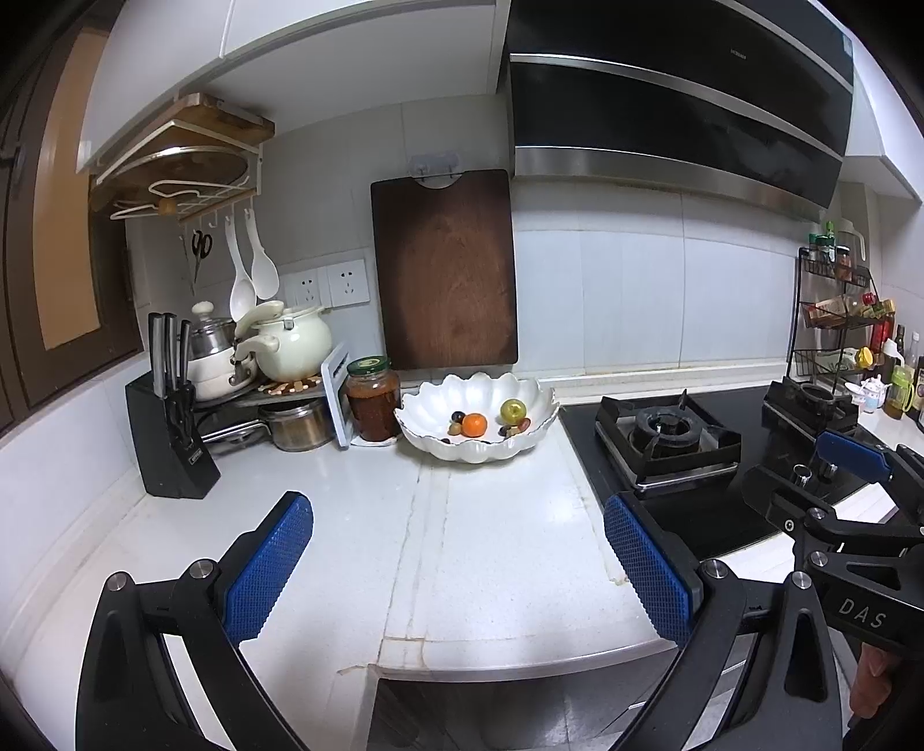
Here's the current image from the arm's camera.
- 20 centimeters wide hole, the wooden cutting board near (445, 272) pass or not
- no
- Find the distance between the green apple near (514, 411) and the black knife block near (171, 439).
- 24.0 inches or so.
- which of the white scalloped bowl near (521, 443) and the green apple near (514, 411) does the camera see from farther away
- The green apple is the more distant one.
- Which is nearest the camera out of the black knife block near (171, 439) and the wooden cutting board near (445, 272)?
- The closer one is the black knife block.
